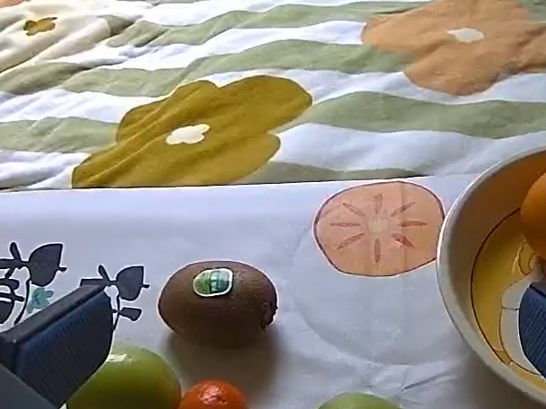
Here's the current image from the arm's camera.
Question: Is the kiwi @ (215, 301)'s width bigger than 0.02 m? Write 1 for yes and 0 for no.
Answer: 1

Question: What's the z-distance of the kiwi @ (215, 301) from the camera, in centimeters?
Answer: 33.1

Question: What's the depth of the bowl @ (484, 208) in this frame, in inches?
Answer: 14.9

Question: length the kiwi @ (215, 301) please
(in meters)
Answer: 0.064

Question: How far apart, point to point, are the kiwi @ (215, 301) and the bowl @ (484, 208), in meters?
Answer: 0.162

